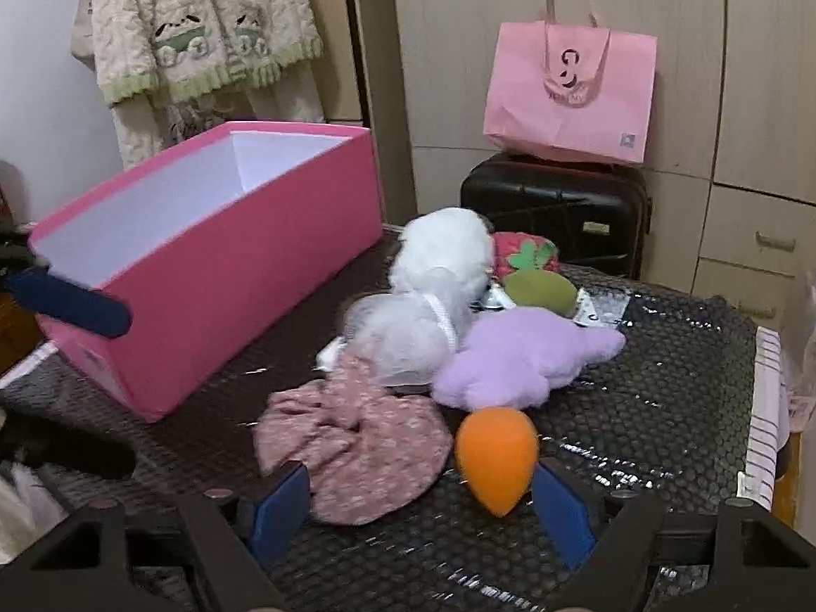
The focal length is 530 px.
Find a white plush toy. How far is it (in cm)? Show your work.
Location: (451, 238)
Opposite edges: (402, 245), (492, 260)
Size in pixels = √((492 − 402)² + (260 − 245)²) = 91 px
Real size ≈ 6.3 cm
Depth = focal length × real size ÷ size in pixels = 530 × 6.3 ÷ 91 = 36.7 cm
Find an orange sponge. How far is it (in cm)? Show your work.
Location: (498, 444)
Opposite edges: (496, 407), (496, 515)
Size in pixels = 515 − 407 = 108 px
Real size ≈ 5.4 cm
Depth = focal length × real size ÷ size in pixels = 530 × 5.4 ÷ 108 = 26.5 cm
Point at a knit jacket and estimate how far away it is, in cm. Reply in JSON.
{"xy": [201, 3], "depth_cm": 88.6}
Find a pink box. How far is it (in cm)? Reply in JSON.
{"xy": [213, 238], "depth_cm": 32.5}
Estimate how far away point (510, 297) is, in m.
0.346
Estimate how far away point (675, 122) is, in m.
0.904
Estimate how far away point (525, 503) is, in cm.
26.0
